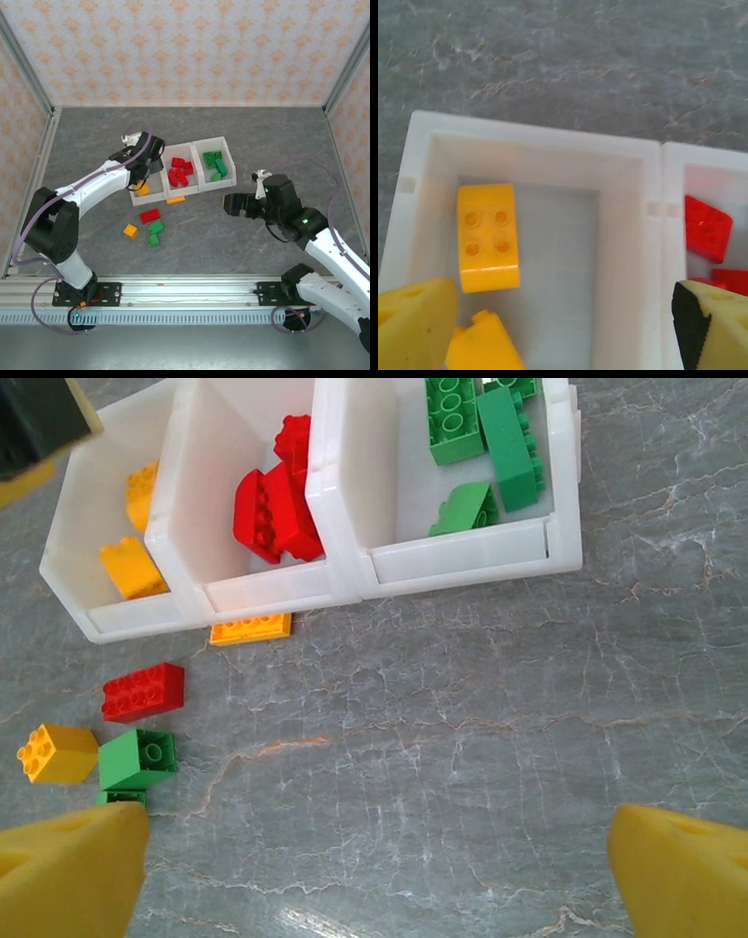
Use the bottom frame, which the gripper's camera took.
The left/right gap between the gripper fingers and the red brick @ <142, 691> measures 17.6 cm to the left.
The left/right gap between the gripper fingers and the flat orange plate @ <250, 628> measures 8.9 cm to the left.
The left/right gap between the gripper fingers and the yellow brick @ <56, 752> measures 23.7 cm to the left.
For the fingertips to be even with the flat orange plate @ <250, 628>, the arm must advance 22.2 cm.
